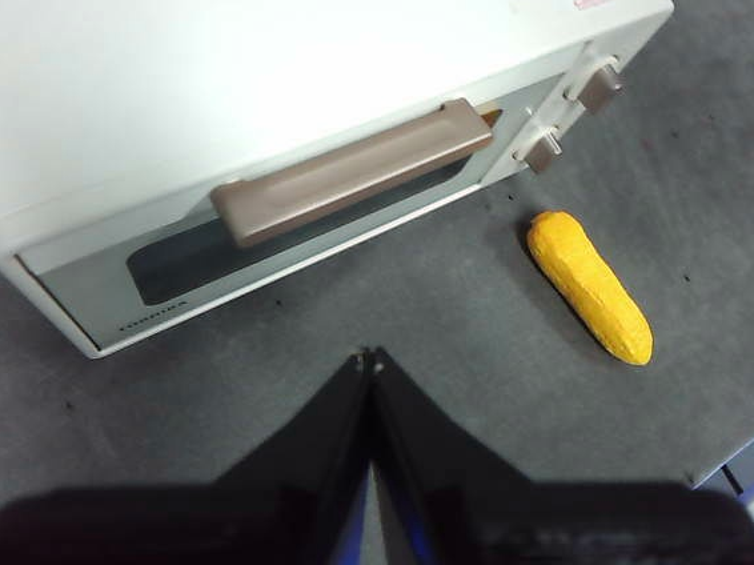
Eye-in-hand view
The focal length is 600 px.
In the photo, the handle appears, relative to the corn, more to the left.
toward the corn, the camera-relative depth direction for the handle: farther
